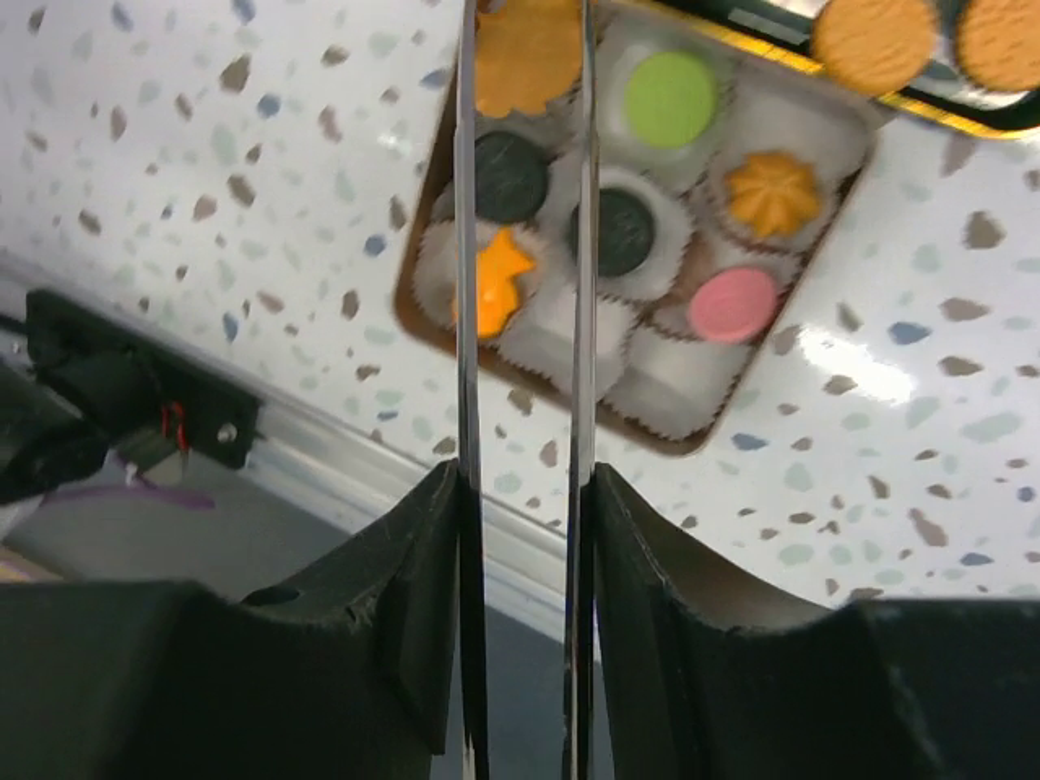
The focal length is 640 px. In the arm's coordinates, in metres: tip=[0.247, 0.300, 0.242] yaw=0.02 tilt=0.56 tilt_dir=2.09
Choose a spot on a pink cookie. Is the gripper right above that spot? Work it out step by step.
Pink cookie: at (735, 304)
Where the gripper would land: (646, 287)
Gap right in the picture ~ 0.046 m
Gap up in the picture ~ -0.003 m
Picture right, in the arm's axes = (cos(yaw), sin(yaw)) = (cos(0.02), sin(0.02)) = (1.000, 0.020)
Picture up, in the arm's axes = (-sin(yaw), cos(yaw)) = (-0.020, 1.000)
Move = gap right * picture right + gap up * picture up = 0.046 * (1.000, 0.020) + (-0.003) * (-0.020, 1.000) = (0.046, -0.002) m
New position = tip + move = (0.247, 0.300) + (0.046, -0.002) = (0.293, 0.298) m
Distance to move = sqrt(0.046**2 + (-0.002)**2) = 0.046 m
Lined up (within 0.02 m)? 0.046 >= 0.02, so no
